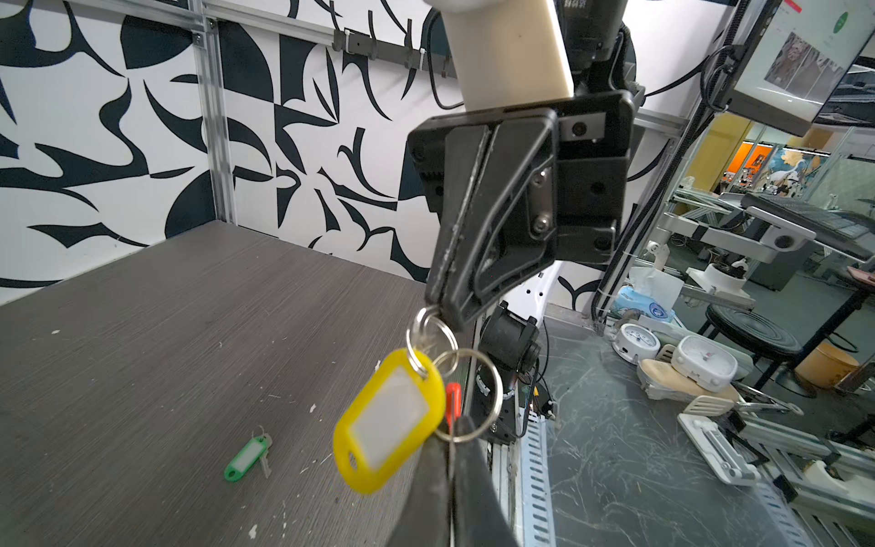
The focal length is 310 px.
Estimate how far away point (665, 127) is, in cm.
58.8
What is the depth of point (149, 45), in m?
0.591
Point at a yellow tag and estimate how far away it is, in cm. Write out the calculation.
Pixel: (366, 428)
Edges: (356, 397), (420, 445)
Apparent size = sqrt((420 - 356)**2 + (445 - 397)**2) = 80 px
Actual size ~ 2.3 cm
Distance from the camera = focal length * actual size / apparent size = 310 * 2.3 / 80 = 8.9 cm
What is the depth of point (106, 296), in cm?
51.4
